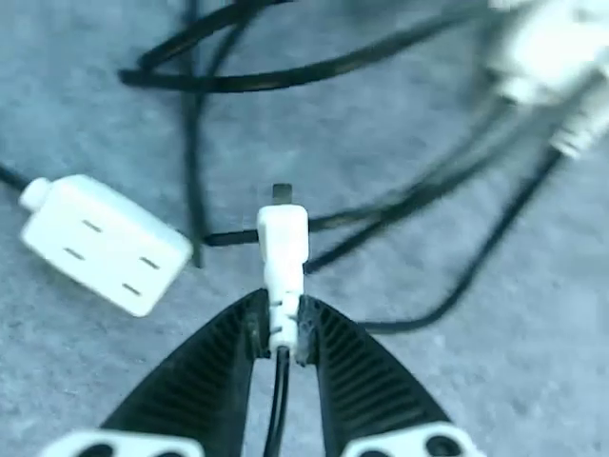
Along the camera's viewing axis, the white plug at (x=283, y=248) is 0.129m out.
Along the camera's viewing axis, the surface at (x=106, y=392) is 0.177m out.
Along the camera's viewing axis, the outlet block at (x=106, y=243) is 0.146m out.
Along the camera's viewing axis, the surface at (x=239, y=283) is 0.170m out.
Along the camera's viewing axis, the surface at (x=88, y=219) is 0.144m out.
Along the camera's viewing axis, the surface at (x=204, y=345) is 0.103m out.
